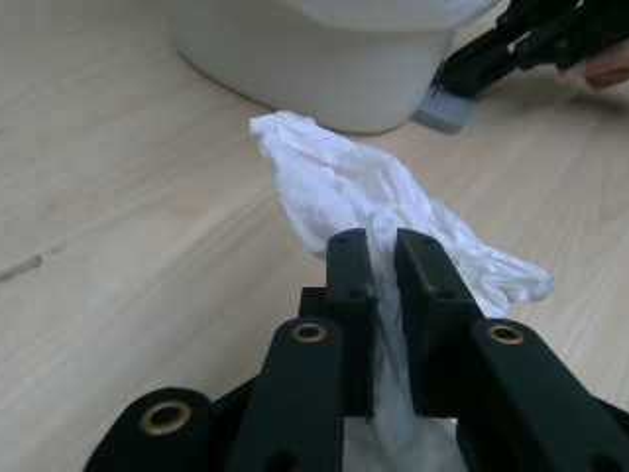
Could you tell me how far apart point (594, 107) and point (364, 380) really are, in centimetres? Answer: 35.8 centimetres
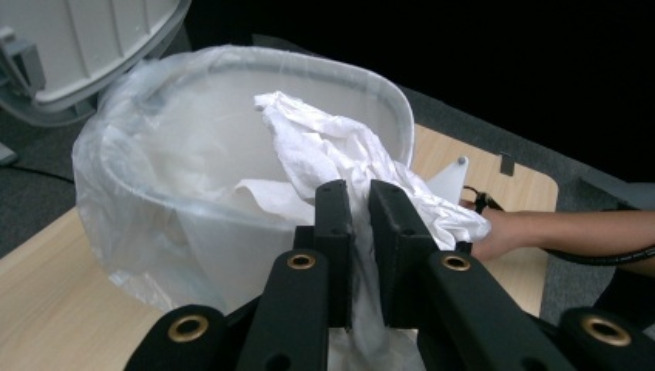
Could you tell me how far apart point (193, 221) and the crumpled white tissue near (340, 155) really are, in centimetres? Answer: 10.1 centimetres
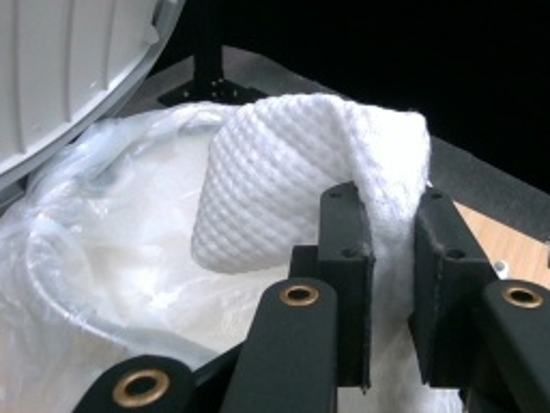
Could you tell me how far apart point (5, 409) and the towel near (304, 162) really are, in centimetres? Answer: 21.5 centimetres
